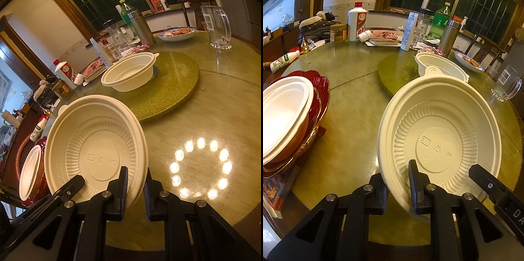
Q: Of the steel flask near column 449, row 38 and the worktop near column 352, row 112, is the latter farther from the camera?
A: No
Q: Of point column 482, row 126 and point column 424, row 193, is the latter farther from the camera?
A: No
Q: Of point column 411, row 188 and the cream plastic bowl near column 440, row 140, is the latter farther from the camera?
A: Yes
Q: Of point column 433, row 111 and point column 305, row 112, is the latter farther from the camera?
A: No
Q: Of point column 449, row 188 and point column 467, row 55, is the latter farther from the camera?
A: Yes
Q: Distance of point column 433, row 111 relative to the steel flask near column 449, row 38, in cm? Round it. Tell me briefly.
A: Roughly 52 centimeters in a straight line.
